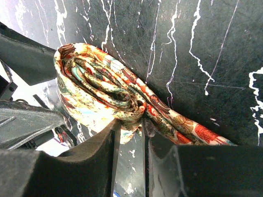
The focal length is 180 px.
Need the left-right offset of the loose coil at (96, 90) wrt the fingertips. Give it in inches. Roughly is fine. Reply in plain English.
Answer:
The lateral offset of the loose coil at (96, 90) from the gripper fingertips is 1 inch to the left.
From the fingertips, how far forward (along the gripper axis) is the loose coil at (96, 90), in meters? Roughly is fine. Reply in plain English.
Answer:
In the gripper's forward direction, the gap from the tips to the loose coil at (96, 90) measures 0.01 meters.
